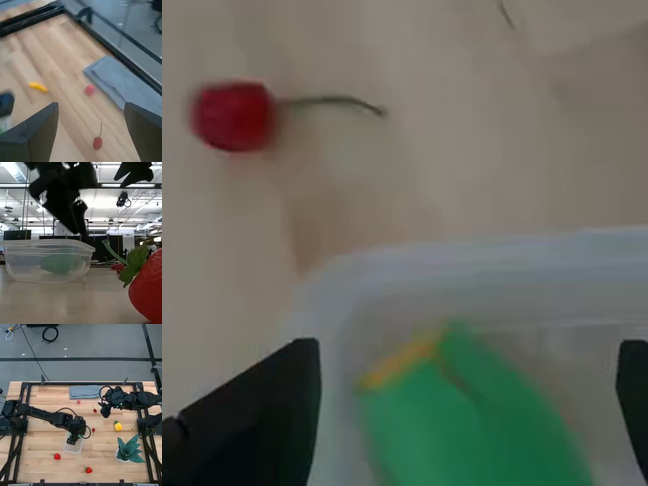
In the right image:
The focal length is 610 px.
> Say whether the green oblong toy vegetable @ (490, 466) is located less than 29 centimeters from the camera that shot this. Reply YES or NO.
YES
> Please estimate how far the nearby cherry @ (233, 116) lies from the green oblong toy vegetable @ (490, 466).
12.8 centimeters
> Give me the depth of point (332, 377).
19.2 centimeters
